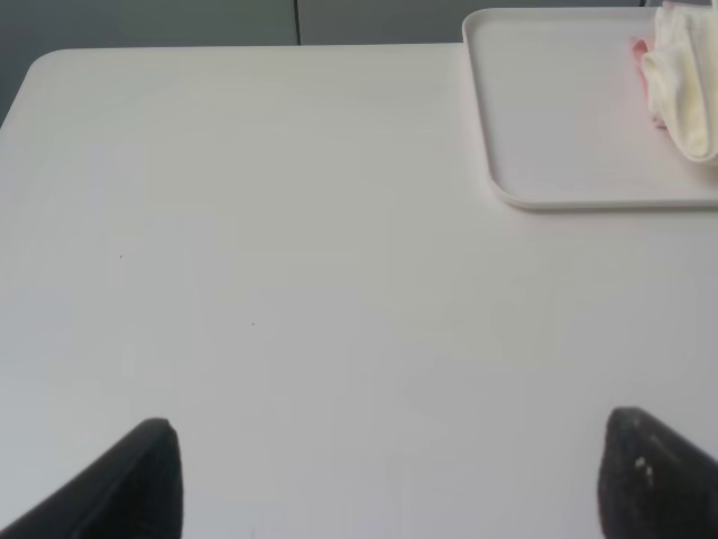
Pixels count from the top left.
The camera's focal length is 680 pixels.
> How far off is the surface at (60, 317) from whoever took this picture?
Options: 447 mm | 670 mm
447 mm
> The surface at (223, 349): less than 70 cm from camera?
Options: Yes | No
Yes
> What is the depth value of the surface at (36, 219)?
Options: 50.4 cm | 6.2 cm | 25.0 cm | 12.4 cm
50.4 cm
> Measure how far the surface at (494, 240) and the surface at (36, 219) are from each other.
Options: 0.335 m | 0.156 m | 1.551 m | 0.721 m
0.335 m
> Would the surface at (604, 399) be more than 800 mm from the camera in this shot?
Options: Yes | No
No
